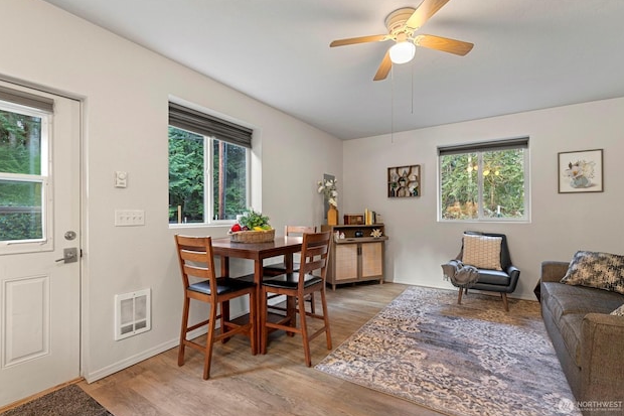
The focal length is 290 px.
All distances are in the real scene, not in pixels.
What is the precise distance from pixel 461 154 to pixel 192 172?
3712 millimetres

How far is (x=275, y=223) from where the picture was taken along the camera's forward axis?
3.59 meters

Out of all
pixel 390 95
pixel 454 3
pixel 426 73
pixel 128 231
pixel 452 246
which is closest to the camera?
pixel 454 3

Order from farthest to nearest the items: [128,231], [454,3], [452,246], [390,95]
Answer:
[452,246], [390,95], [128,231], [454,3]

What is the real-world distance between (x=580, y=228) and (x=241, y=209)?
4.08 meters

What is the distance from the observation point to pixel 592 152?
3.41 m

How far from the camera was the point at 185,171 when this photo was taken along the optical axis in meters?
2.77

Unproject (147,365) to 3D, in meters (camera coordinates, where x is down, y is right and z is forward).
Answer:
(1.17, -1.23, 2.13)

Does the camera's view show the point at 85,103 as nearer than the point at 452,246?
Yes

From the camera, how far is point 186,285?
7.11ft

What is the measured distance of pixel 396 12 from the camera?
1.83 meters

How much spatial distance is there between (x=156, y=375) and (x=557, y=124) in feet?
16.2

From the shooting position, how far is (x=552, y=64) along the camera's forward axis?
2.52 m

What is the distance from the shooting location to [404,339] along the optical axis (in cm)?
254

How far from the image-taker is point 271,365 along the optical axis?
83.5 inches

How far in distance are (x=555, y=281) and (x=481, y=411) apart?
178 cm

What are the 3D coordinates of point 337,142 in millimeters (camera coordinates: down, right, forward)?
(-1145, 446, 5041)

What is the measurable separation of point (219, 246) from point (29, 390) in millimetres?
1385

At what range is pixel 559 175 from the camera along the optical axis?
3.59 metres

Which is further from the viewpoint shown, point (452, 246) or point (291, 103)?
point (452, 246)

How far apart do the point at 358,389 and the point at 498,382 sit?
94cm

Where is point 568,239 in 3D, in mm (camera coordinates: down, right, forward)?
(383, 3143, 3545)

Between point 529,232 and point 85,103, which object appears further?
point 529,232
